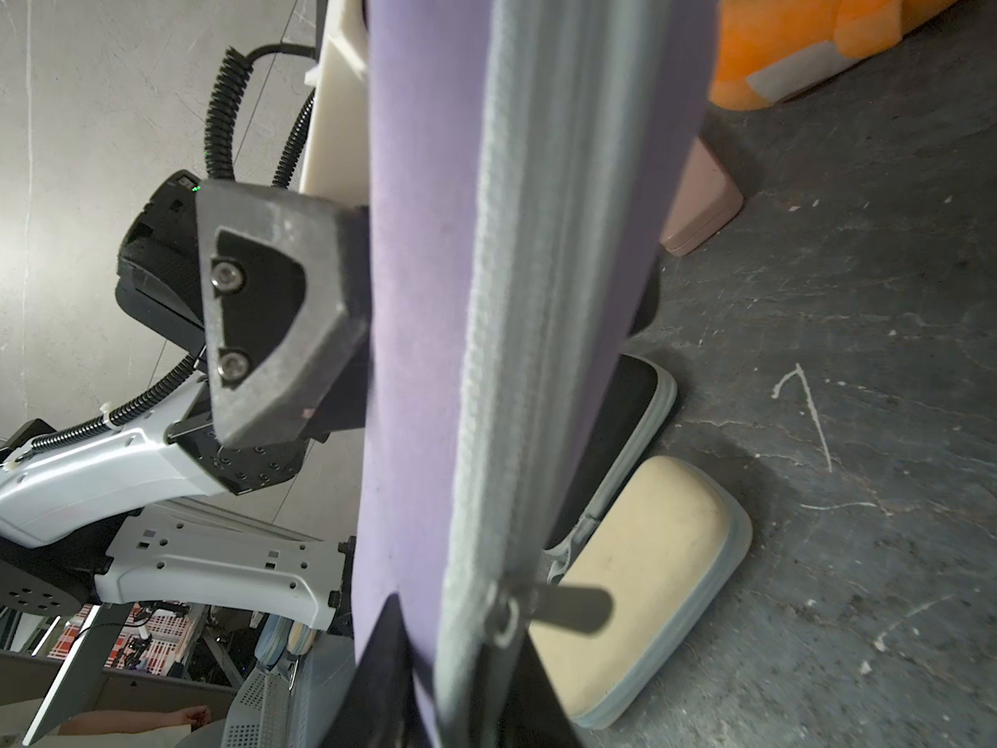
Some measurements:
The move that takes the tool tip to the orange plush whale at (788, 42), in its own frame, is 239 mm right, 154 mm up and 313 mm forward.
